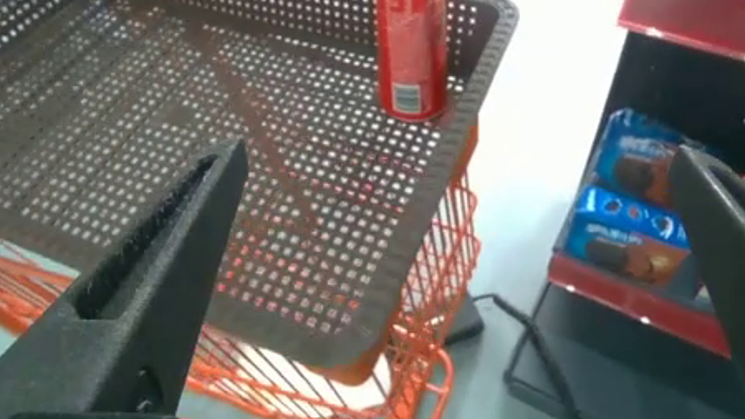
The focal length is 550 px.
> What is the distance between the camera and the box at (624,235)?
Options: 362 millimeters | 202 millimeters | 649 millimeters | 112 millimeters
649 millimeters
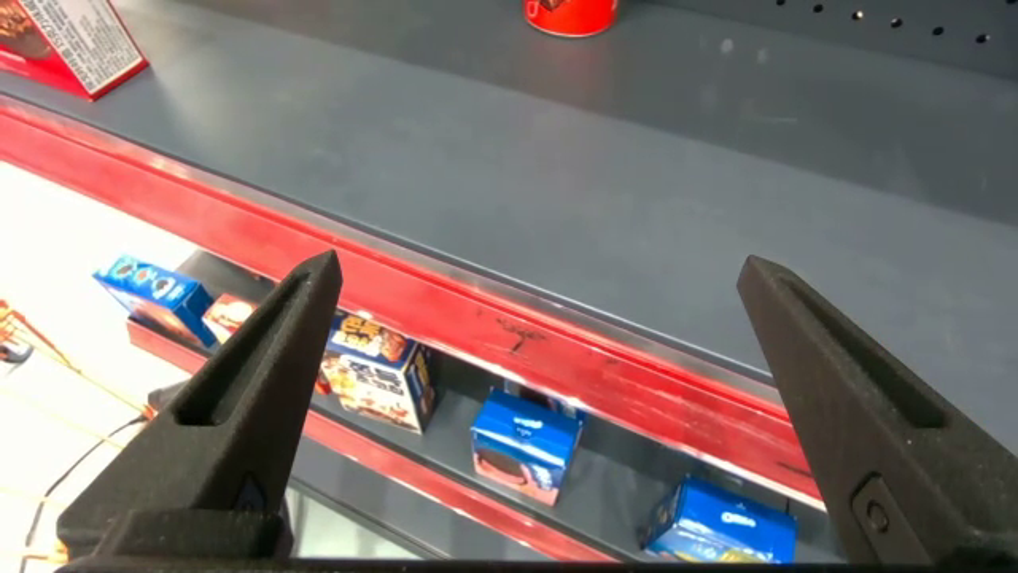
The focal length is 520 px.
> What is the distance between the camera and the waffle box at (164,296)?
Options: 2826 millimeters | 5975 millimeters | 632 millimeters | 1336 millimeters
632 millimeters
